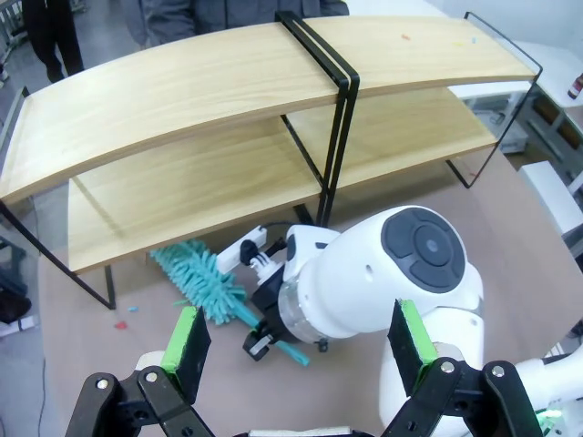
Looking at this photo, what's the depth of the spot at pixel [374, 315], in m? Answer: 0.241
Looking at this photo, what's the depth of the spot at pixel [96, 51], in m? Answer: 2.267
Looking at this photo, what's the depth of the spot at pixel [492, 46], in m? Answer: 0.455
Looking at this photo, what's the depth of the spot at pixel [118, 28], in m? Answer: 2.460
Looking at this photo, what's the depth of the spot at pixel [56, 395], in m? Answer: 0.436
